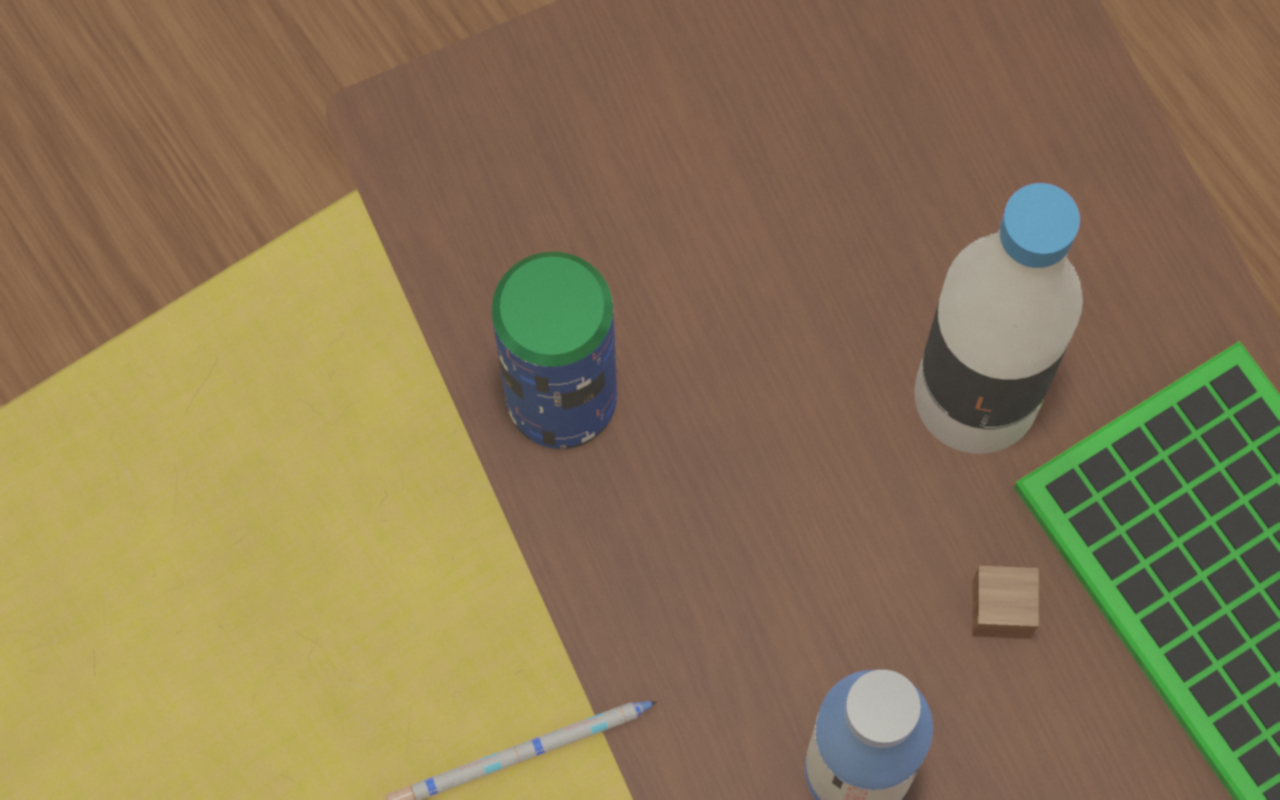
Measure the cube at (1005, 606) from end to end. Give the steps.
Actual span: about 3.2 cm
Endpoints: (1005, 567), (1005, 637)
Span in pixels = 637 - 567 = 70 px
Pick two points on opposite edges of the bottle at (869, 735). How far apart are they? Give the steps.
Actual span: about 5.0 cm
Endpoints: (812, 735), (931, 735)
Span in pixels = 931 - 812 = 119 px
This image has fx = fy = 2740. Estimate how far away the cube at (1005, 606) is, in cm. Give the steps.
Depth = focal length * actual span / span in pixels = 2740 * 3.2 / 70 = 125.3 cm
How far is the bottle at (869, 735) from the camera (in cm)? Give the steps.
Depth = focal length * actual span / span in pixels = 2740 * 5.0 / 119 = 115.1 cm
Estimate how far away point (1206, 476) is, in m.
1.286
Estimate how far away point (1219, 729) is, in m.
1.247
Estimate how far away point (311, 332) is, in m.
1.326
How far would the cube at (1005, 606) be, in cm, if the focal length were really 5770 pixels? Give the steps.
Depth = focal length * actual span / span in pixels = 5770 * 3.2 / 70 = 263.8 cm
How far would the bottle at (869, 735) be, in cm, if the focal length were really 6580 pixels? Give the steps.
Depth = focal length * actual span / span in pixels = 6580 * 5.0 / 119 = 276.5 cm
